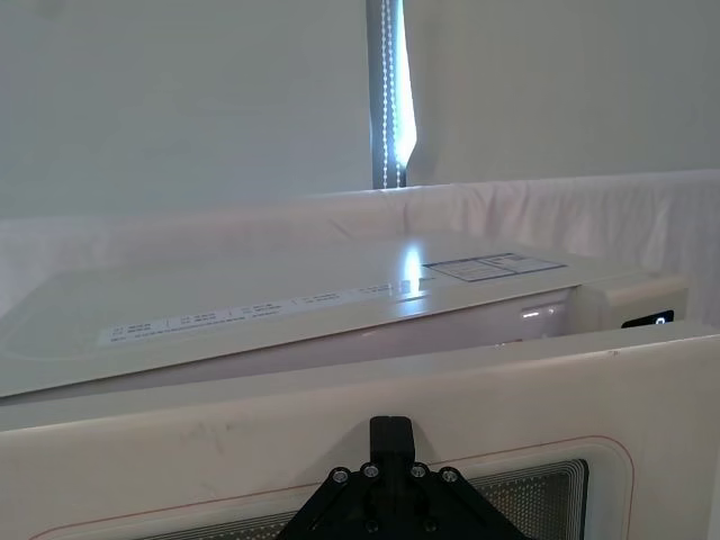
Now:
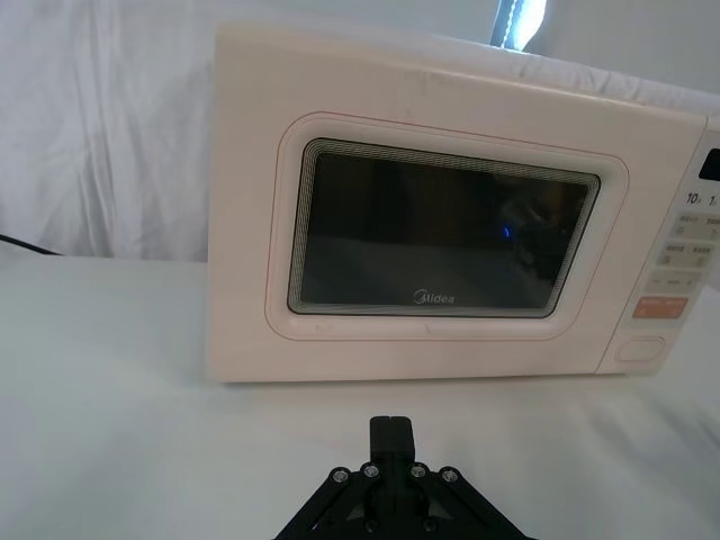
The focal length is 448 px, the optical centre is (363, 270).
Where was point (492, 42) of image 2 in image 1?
[374, 170]
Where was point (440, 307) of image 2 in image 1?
out of view
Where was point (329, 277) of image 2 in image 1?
out of view
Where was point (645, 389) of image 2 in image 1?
out of view
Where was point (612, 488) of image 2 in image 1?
out of view
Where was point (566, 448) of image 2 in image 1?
out of view
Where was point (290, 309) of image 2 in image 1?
out of view
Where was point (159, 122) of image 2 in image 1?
out of view
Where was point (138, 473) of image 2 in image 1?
out of view
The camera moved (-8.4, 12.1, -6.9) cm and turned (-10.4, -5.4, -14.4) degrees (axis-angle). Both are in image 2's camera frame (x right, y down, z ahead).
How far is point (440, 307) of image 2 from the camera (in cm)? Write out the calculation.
Same point in image 1: out of view, so can't triangulate
Estimated depth ≈ 35.0 cm
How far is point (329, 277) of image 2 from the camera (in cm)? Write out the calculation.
Same point in image 1: out of view, so can't triangulate
Estimated depth ≈ 31.2 cm
